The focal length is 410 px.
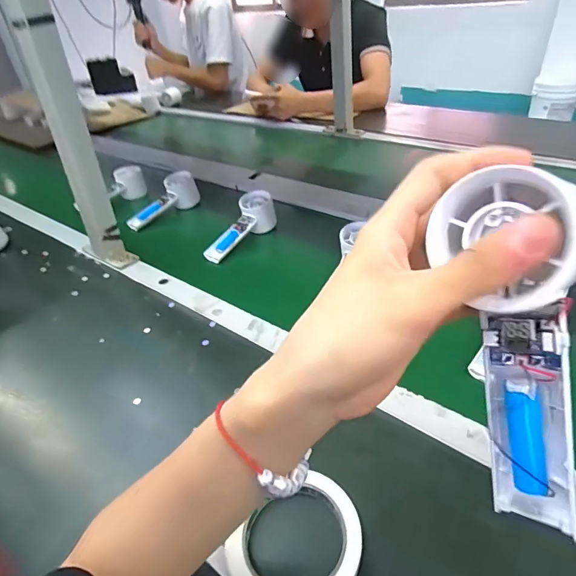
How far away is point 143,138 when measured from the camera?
1.485 m

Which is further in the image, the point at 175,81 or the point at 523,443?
the point at 175,81

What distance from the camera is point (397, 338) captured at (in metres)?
0.155

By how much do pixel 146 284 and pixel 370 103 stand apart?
2.961ft

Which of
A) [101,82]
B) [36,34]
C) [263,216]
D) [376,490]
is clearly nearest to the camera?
[376,490]

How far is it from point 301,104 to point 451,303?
1.123 metres

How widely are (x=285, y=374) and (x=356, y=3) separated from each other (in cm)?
138.3

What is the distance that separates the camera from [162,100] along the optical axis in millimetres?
1448

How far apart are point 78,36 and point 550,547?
202.7cm

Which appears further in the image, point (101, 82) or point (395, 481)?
point (101, 82)

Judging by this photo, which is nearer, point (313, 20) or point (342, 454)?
point (342, 454)

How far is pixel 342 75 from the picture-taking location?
38.99 inches

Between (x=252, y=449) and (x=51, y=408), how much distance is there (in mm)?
372

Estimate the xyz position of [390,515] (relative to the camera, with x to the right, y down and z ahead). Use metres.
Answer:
(0.092, 0.205, 0.367)

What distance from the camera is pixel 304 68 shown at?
1413 millimetres

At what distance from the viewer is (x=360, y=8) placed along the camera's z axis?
122.2cm

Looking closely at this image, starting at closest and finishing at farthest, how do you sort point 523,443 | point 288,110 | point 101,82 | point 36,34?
1. point 523,443
2. point 36,34
3. point 288,110
4. point 101,82

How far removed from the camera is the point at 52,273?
661mm

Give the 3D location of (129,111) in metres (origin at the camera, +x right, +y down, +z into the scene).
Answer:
(-0.573, -0.641, 1.476)

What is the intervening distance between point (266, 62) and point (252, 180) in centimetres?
66.6

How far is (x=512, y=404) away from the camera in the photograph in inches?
7.39

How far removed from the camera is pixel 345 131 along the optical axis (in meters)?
1.063

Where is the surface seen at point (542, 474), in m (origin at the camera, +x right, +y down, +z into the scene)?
(0.114, 0.083, 0.183)
